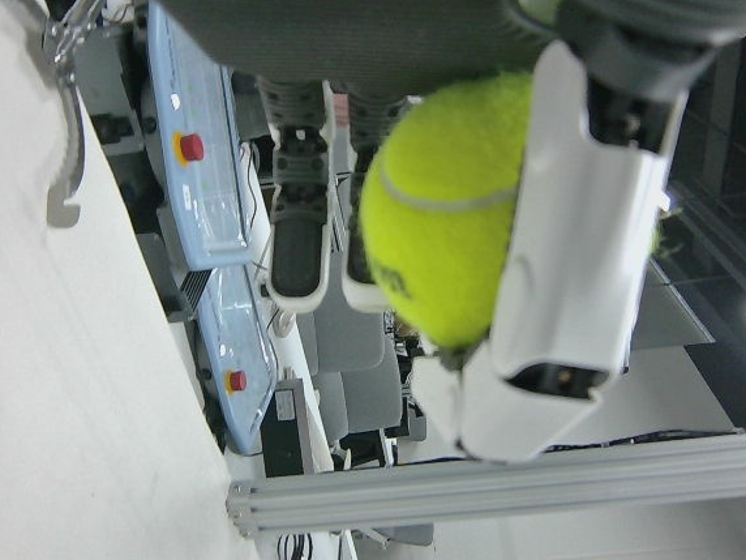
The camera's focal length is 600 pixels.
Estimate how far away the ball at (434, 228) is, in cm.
10.6
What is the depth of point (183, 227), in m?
0.597
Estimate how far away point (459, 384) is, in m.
0.101
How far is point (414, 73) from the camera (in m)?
0.099
